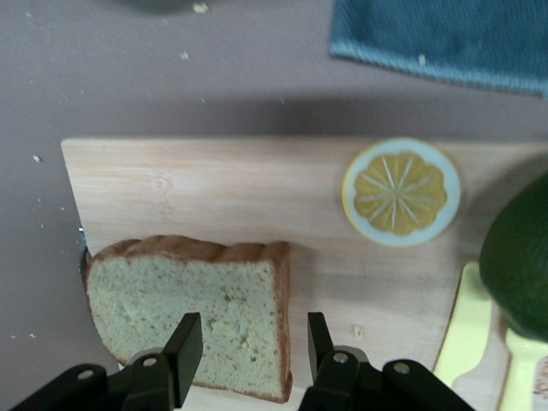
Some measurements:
> Can you tell how far the green fruit at x=521, y=258 is from the camera?
The depth is 0.129m.
> Which is the far one, the lemon slice at x=401, y=193 or point x=250, y=212?
The farther one is point x=250, y=212.
> Give me the range from the camera to point x=358, y=358.
0.115m, roughly.
> Guess how far point x=306, y=21 is from the lens.
Estimated at 0.168m.
